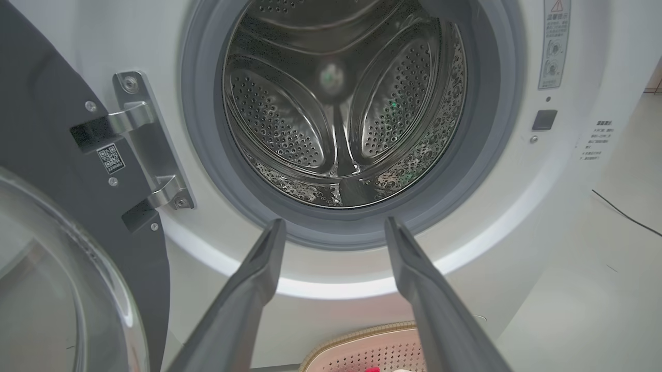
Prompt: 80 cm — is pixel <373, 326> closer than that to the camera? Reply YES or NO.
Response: YES

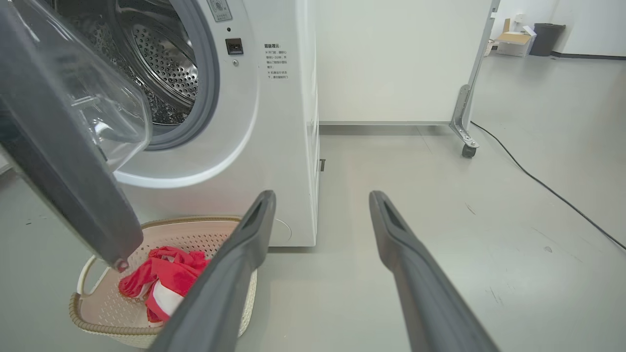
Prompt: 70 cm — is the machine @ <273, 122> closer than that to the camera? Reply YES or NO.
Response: YES

